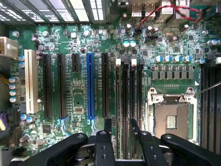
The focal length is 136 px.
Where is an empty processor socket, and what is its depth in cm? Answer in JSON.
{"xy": [170, 119], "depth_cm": 19.8}
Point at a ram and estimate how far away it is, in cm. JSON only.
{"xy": [120, 104], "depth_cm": 19.6}
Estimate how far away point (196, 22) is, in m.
0.195
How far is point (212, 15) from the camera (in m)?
0.182
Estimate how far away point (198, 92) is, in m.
0.198
